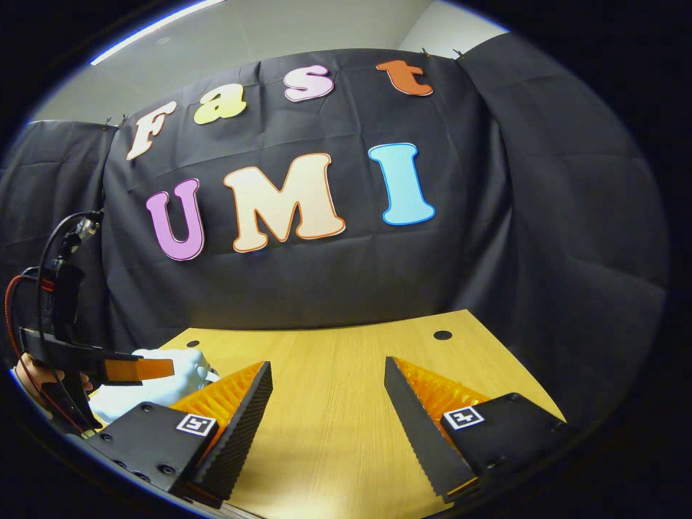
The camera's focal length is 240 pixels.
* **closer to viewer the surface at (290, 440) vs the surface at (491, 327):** The surface at (290, 440).
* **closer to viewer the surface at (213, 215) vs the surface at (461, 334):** The surface at (461, 334).
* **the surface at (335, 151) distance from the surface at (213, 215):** 496 mm.
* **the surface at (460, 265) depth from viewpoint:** 742 mm.
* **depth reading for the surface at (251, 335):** 765 mm.
